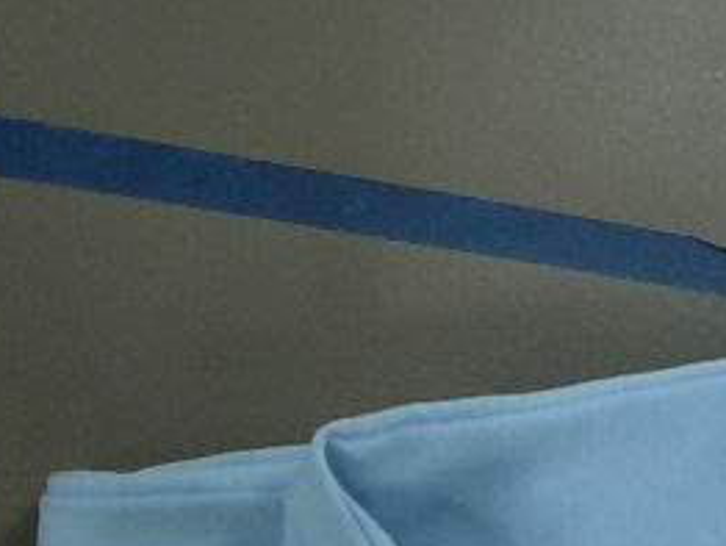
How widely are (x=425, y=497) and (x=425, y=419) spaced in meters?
0.012

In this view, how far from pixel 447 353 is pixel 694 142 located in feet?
0.204

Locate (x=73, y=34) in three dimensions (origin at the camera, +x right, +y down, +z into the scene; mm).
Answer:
(-48, -40, 219)

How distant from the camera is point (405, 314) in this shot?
0.216 meters

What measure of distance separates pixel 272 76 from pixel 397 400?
5.9 cm

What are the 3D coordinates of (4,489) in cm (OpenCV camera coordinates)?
(-5.2, 3.1, 20.1)

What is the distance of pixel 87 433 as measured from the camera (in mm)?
205

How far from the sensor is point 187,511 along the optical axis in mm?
201

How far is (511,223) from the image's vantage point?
0.731ft

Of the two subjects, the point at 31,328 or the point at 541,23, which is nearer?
the point at 31,328

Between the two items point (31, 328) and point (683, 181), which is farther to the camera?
point (683, 181)

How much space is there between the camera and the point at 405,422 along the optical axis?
20.0 centimetres

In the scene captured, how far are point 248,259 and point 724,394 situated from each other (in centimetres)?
8.1

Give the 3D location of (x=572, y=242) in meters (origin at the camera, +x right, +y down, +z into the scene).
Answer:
(0.036, -0.005, 0.224)

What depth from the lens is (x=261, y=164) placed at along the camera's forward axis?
0.219 meters

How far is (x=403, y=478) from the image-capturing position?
0.200m

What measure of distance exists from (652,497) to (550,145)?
2.52 inches

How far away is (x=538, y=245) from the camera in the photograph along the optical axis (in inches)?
8.77

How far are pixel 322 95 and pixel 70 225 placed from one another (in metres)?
0.046

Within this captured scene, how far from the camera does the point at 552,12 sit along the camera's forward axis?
0.769 feet
